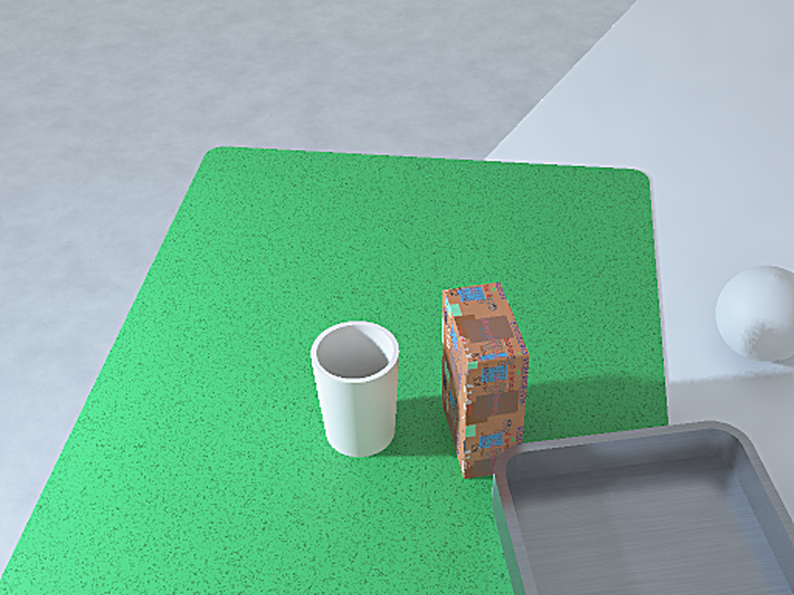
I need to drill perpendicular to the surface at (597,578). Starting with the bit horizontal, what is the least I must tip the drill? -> 90°
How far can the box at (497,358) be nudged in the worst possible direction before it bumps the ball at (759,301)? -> 16 centimeters
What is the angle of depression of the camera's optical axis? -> 42°
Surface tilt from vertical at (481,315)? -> 90°
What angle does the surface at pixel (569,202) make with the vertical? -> 90°
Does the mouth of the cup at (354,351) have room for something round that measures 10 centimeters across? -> No
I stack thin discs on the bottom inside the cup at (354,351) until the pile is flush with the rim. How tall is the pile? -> 7 centimeters
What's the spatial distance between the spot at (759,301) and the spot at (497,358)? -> 21 centimeters
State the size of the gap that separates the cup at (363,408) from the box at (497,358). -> 3 centimeters
